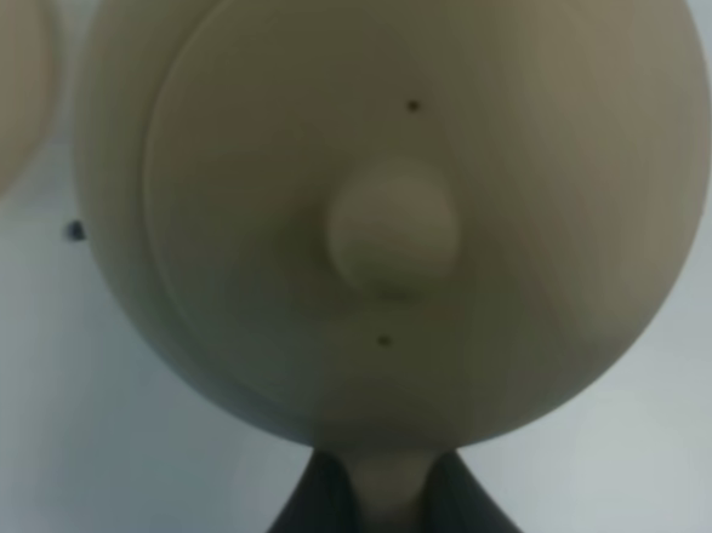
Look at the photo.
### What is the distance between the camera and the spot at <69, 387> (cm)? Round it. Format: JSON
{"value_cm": 24}

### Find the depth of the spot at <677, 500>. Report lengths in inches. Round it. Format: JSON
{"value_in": 9}

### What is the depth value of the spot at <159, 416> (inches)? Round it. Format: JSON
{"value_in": 10}

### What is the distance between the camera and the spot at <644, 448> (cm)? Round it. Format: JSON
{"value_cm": 23}

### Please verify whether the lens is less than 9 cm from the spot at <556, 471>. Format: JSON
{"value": false}

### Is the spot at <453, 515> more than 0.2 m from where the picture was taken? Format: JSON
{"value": false}

